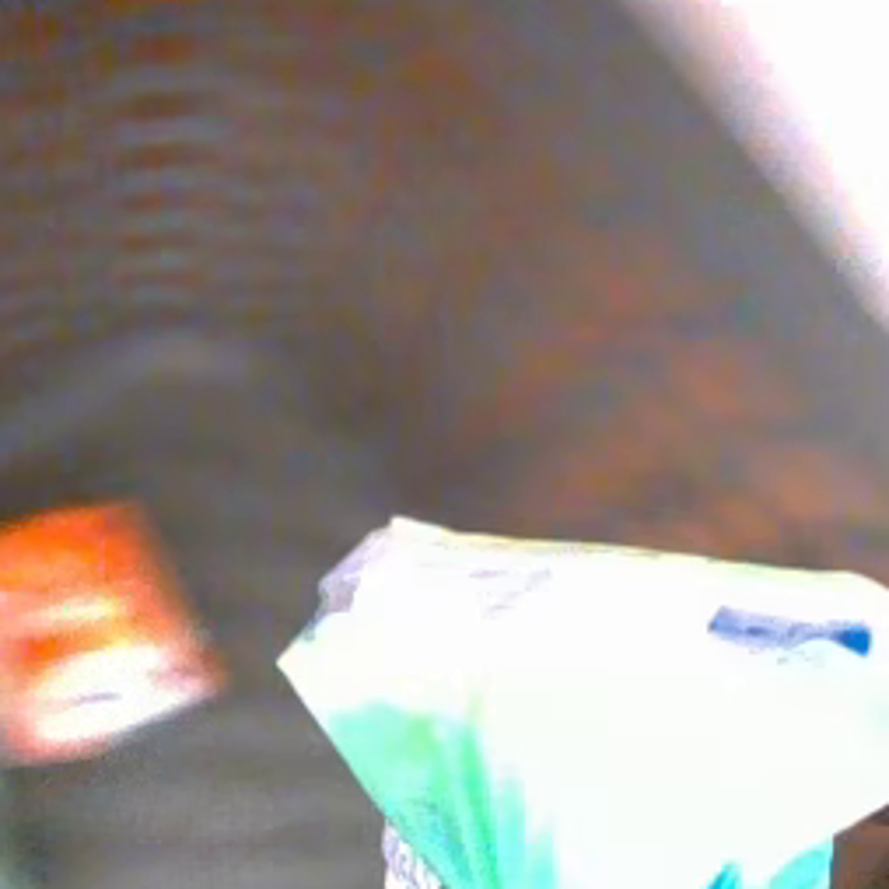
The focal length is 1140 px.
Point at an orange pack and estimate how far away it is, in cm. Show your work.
Location: (92, 642)
Opposite edges: (21, 524), (124, 734)
Apparent size = √((124 - 21)² + (734 - 524)²) = 234 px
Physical size ≈ 8.3 cm
Depth = focal length × physical size / apparent size = 1140 × 8.3 / 234 = 40.4 cm
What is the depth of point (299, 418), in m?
0.447
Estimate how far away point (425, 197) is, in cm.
46.8
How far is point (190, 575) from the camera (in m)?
0.416
